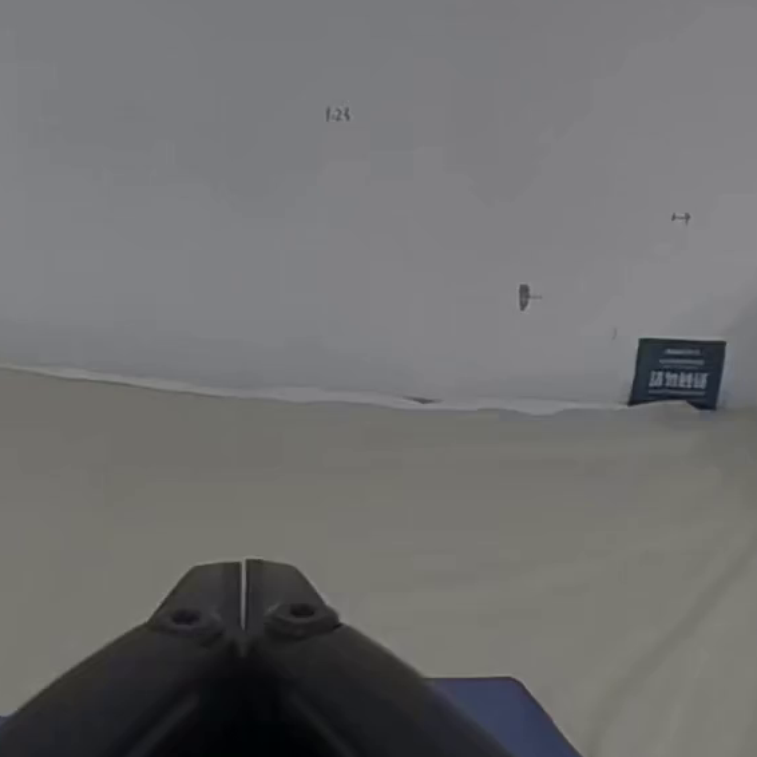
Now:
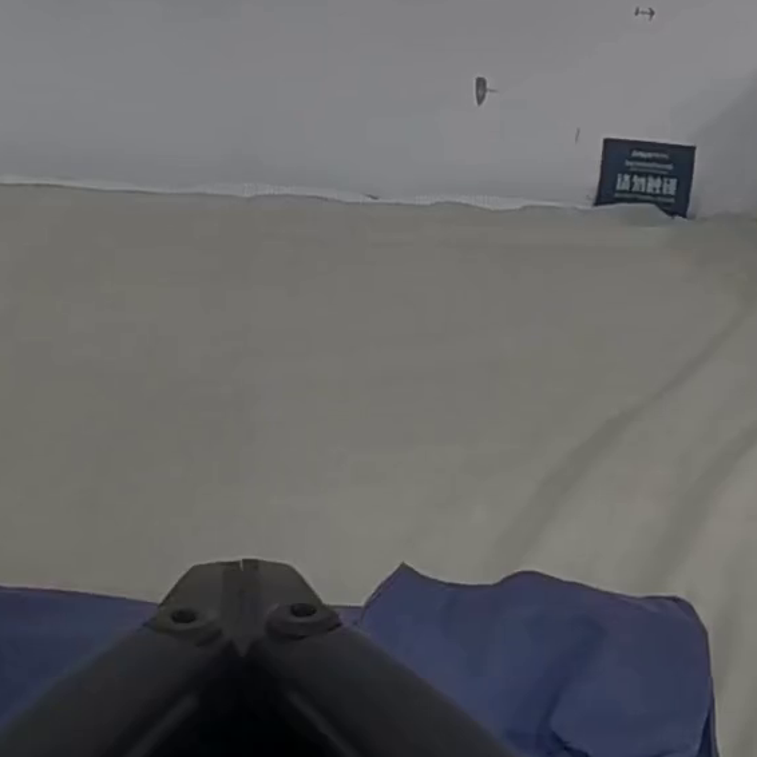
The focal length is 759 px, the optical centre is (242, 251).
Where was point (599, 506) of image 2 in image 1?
[620, 744]
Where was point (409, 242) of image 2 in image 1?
[457, 460]
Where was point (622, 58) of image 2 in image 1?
[658, 262]
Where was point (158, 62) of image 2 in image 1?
[219, 265]
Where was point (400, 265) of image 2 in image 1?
[449, 489]
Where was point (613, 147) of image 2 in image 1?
[647, 346]
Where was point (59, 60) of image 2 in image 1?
[124, 258]
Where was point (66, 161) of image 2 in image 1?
[127, 353]
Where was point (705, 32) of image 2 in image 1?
[737, 233]
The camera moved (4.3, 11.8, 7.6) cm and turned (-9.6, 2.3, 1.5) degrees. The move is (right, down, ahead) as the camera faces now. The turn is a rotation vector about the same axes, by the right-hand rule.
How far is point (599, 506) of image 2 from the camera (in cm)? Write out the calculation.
In image 1: (620, 744)
Lens distortion: too large to triangulate
Depth ≈ 43.8 cm
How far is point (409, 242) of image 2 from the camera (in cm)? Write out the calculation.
In image 1: (457, 460)
Lens distortion: too large to triangulate
Depth ≈ 94.3 cm
